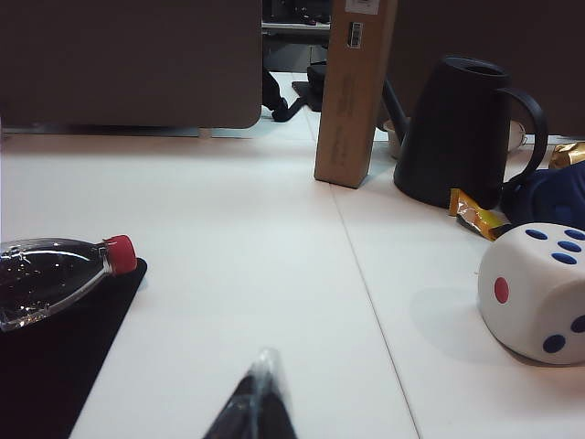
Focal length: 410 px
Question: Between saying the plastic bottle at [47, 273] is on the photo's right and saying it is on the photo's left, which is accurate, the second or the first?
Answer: the second

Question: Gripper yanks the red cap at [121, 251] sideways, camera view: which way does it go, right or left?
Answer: right

